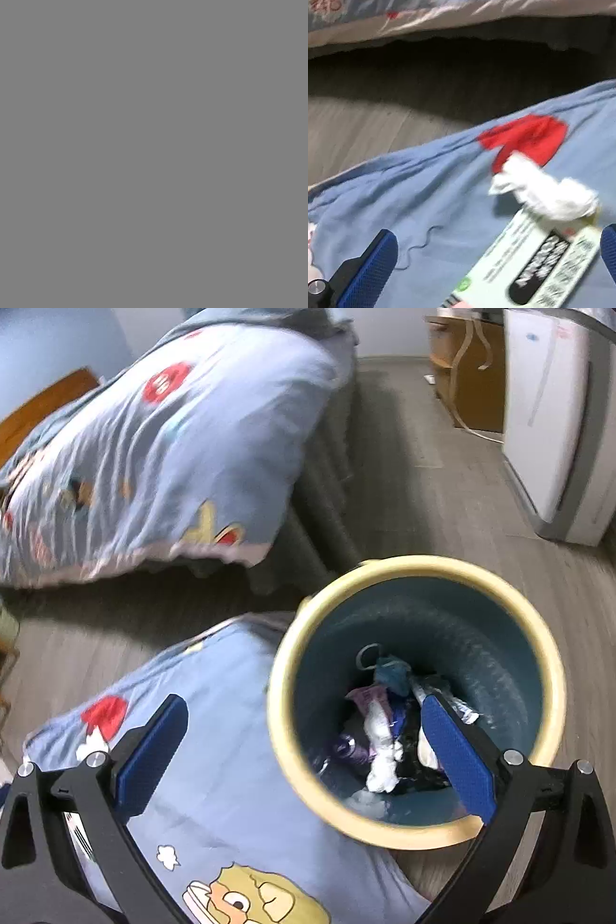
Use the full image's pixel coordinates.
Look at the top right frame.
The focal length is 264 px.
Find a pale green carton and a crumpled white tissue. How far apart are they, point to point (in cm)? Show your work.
Pale green carton: pixel (522, 286), depth: about 17.7 cm
Crumpled white tissue: pixel (543, 190), depth: about 19.3 cm
Difference across the image: about 7.2 cm
Depth difference = 19.3 - 17.7 = 1.6 cm
Total distance = sqrt(difference across the image^2 + depth difference^2) = sqrt(7.2^2 + 1.6^2) = 7.4 cm
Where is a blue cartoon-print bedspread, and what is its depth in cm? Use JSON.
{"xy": [423, 200], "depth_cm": 23.2}
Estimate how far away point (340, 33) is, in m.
0.54
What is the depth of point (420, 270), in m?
0.20
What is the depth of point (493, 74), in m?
0.67
